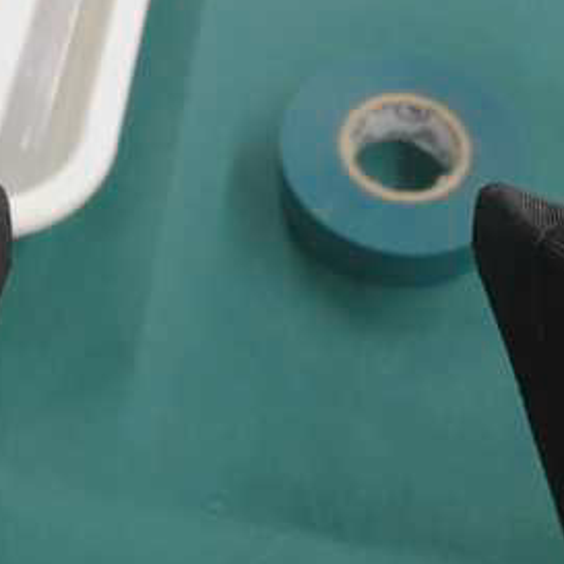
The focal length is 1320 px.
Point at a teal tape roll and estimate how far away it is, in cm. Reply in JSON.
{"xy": [381, 232], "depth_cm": 36.1}
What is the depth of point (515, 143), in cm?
37.9
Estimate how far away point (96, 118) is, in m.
0.348
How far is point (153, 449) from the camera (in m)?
0.341
